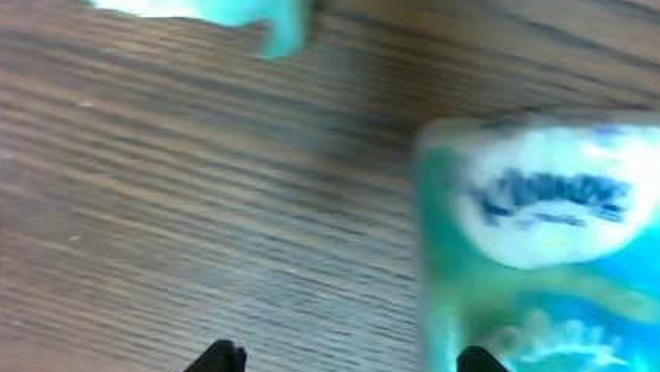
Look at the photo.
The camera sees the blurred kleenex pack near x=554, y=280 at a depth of 4 in.
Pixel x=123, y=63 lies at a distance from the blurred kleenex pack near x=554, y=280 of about 4 in.
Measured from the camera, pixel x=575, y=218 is 4 in away.
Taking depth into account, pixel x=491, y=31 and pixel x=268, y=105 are 2 in apart.
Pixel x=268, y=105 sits 5 in from the camera.
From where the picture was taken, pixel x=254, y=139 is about 5 in away.
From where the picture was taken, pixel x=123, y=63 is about 5 in away.
